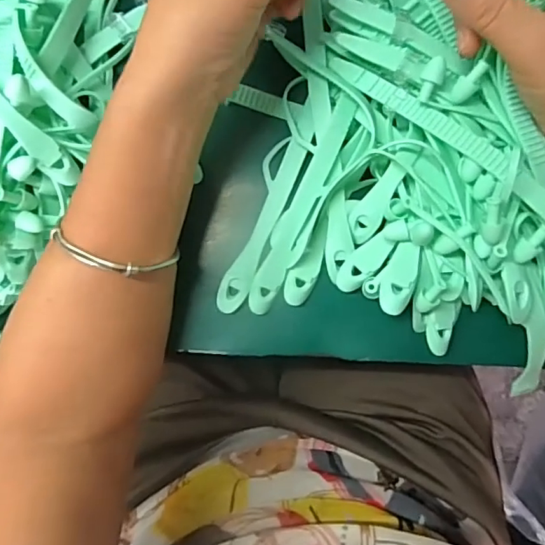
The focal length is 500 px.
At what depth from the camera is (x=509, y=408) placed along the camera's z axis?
914mm

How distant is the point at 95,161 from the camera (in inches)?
9.17

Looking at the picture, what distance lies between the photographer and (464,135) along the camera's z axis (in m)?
0.253

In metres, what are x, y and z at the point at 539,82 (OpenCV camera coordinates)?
(0.119, -0.086, 0.217)

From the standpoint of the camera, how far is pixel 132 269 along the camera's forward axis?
233 mm

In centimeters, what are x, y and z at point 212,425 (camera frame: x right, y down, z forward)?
(-5.0, 12.5, 43.7)

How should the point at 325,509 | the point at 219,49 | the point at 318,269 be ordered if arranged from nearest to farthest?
1. the point at 219,49
2. the point at 318,269
3. the point at 325,509

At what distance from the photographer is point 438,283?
0.869 feet

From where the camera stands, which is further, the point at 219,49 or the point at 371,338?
the point at 371,338

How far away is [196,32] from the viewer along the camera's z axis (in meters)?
0.211

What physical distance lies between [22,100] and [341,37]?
6.91 inches

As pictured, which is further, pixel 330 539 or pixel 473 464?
pixel 473 464

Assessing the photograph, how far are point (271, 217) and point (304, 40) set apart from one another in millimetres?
109

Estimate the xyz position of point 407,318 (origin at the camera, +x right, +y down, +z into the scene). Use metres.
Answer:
(0.077, 0.025, 0.291)

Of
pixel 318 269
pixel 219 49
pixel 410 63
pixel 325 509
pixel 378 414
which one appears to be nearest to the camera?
pixel 219 49

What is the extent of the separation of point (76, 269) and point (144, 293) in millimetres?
34

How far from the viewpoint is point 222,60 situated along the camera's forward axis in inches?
8.83

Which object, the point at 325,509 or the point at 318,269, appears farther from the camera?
the point at 325,509

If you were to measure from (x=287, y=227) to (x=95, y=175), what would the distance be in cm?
11.1

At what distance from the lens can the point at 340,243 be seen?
0.289 metres

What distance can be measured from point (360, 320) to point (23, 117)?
0.713 ft

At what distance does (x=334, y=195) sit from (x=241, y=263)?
67mm

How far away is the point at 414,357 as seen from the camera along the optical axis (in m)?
0.292
